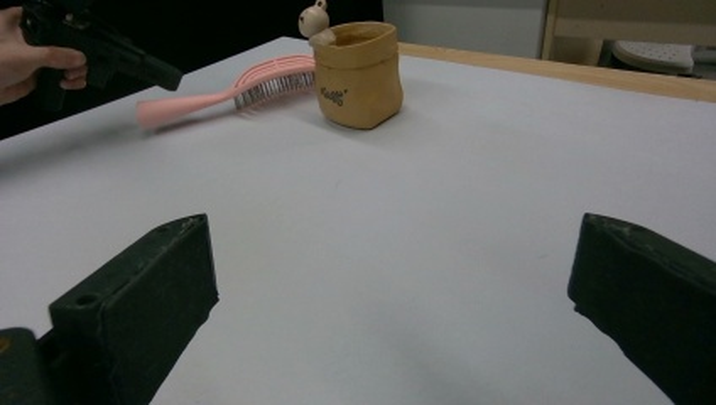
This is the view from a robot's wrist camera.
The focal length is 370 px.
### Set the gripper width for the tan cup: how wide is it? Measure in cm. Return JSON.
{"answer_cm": 7.3}

